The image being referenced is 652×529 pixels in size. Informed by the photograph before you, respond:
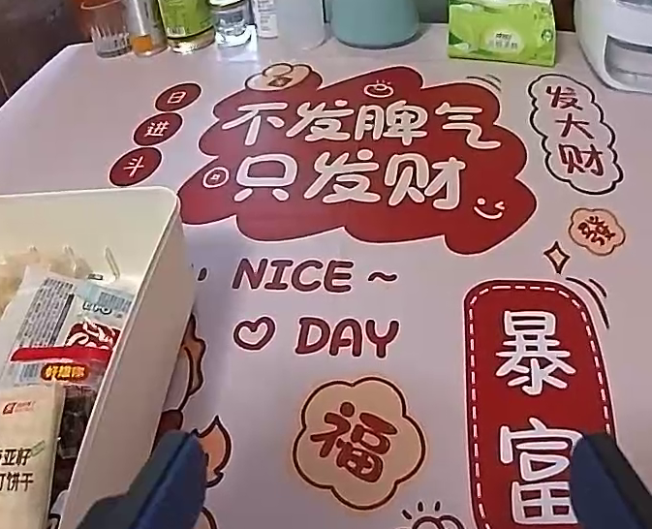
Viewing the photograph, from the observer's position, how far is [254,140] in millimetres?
586

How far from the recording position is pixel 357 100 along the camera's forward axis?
624 mm

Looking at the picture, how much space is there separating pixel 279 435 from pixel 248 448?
0.02m

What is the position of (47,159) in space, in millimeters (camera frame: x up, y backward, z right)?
(120, -617, -318)

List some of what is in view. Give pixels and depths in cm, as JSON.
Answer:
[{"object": "bin", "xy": [66, 202], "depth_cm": 42.0}]

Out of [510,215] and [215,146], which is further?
[215,146]

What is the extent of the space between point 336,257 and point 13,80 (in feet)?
2.87

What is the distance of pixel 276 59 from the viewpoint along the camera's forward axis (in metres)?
0.71

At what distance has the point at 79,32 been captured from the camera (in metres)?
0.87

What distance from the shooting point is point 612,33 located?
1.789 feet

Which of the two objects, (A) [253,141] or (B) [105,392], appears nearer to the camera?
(B) [105,392]

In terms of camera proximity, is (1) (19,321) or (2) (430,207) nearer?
(1) (19,321)

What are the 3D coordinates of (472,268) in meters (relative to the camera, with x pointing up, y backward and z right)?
(-0.003, -0.440, 0.110)

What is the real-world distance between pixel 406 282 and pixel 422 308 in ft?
0.09

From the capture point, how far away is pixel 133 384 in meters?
0.33

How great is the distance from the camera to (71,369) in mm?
339

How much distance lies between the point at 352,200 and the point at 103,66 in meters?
0.49

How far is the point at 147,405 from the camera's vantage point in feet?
1.15
